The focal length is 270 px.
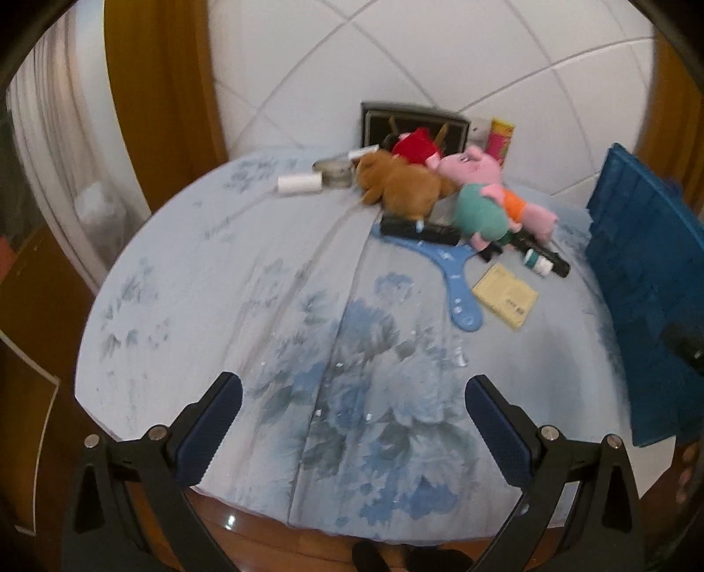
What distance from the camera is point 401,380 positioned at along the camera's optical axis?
1.046 feet

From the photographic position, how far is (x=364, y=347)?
347 millimetres

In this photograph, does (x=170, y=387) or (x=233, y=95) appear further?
(x=233, y=95)

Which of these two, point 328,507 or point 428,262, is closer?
point 328,507

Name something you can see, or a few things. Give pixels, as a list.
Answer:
- blue container (643,282)

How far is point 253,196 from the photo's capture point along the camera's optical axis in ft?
1.92

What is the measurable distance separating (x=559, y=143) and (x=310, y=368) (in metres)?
0.96

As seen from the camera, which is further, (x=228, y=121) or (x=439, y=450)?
(x=228, y=121)

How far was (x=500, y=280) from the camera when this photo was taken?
16.38 inches

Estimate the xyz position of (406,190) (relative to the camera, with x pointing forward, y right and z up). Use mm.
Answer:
(469, 103, 199)

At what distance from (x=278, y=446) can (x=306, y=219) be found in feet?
1.36

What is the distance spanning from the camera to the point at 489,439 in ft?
0.27

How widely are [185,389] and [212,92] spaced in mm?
877

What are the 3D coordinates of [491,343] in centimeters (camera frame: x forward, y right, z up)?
(35.0, 20.2, -6.6)

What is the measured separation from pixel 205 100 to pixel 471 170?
786mm

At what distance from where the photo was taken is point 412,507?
0.723 ft

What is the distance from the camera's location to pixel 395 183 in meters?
0.48

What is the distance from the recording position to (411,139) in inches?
21.19
